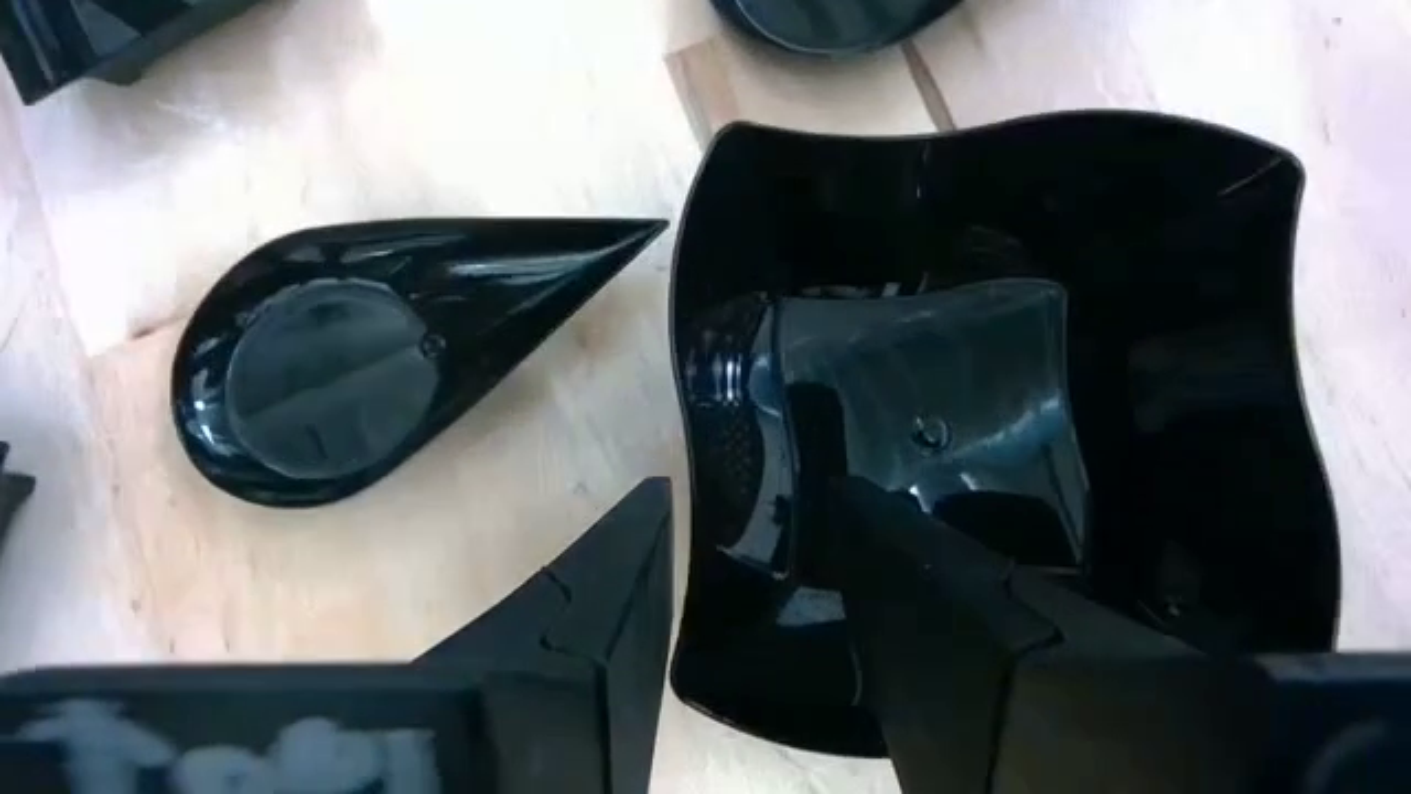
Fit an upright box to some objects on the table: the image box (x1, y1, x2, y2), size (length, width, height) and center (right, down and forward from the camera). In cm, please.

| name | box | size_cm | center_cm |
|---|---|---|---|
| black teardrop-shaped dish | [172, 218, 666, 507] | [9.2, 4.5, 1.9] | [-5.7, -1.5, 13.0] |

